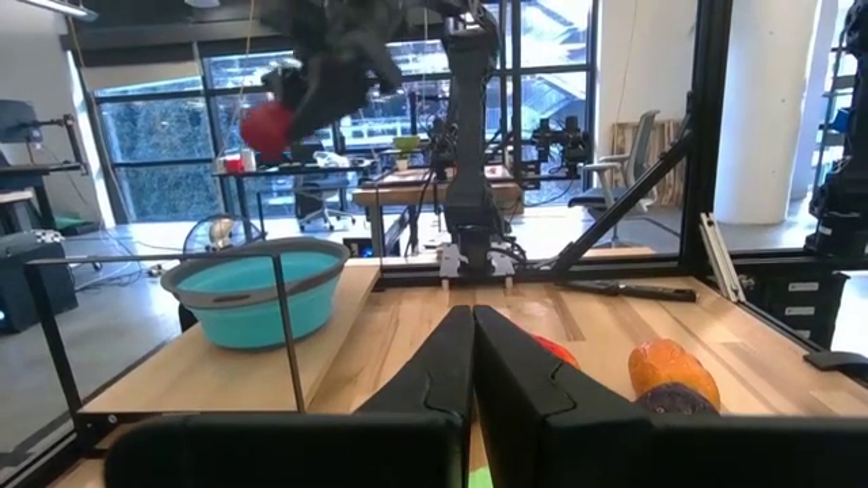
How far are the fingers' ends from the blue bowl at (224, 305)? I need it in centimeters.
34.8 centimetres
